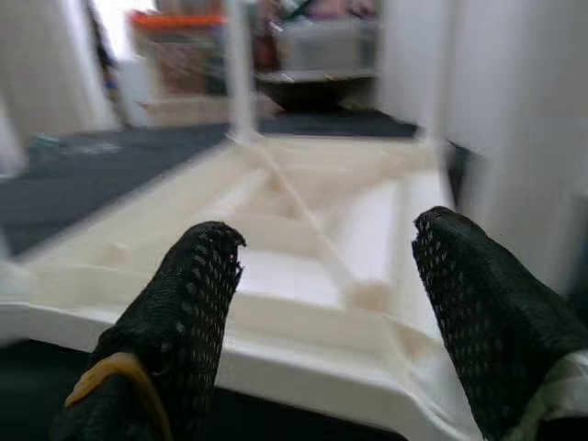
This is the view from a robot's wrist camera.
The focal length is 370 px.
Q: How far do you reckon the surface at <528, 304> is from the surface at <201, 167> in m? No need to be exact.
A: 0.48 m.
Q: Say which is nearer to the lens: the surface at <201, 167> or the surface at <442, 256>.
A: The surface at <442, 256>.
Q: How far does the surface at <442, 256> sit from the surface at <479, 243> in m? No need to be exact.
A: 0.01 m.
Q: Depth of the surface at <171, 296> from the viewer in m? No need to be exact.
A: 0.07 m.
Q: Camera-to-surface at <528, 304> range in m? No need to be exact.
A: 0.06 m.
